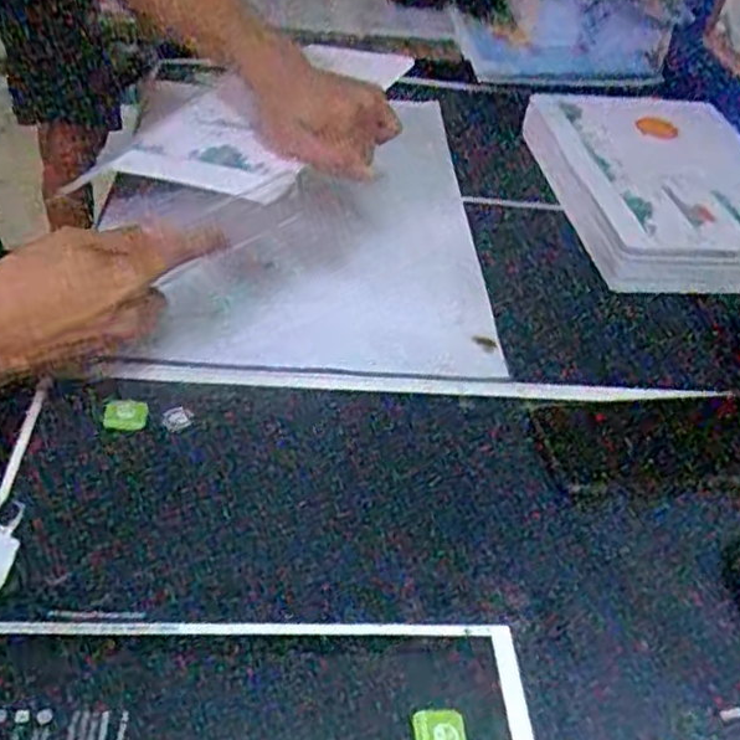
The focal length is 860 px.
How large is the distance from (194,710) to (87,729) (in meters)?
0.048

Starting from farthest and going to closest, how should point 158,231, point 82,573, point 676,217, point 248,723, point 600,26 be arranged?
point 600,26 → point 676,217 → point 158,231 → point 82,573 → point 248,723

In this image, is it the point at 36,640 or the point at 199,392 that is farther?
the point at 199,392

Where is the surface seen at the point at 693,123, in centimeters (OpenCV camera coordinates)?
(35.3, -26.9, 92.7)

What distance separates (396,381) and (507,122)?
45.3 centimetres

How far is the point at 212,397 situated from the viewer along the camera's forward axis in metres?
0.580

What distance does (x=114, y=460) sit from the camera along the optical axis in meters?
0.529

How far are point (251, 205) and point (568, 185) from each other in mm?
412

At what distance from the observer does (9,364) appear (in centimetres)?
46.2

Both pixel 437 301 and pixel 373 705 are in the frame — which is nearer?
pixel 373 705

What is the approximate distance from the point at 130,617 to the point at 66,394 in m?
0.167

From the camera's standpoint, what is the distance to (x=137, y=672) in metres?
0.423

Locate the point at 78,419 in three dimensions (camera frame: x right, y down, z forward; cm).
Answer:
(-18.3, 3.0, 54.3)

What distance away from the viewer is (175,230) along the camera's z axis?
0.549m

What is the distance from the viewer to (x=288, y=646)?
1.454ft

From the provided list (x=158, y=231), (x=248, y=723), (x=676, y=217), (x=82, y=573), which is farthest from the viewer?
(x=676, y=217)

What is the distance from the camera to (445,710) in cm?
42.4

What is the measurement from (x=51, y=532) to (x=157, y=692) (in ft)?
0.389

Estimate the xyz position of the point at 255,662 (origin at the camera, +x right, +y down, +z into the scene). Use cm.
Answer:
(-5.7, 14.5, 43.5)

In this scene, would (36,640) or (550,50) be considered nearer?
(36,640)

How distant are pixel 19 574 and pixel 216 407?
0.163 metres

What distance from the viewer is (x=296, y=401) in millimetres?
588

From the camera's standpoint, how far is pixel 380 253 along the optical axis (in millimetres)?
721
